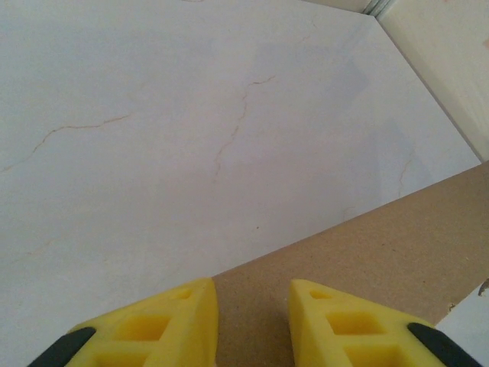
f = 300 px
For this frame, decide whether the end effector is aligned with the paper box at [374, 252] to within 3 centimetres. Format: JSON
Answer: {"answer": false}
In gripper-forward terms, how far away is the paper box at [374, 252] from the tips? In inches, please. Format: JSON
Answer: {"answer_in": 1.3}
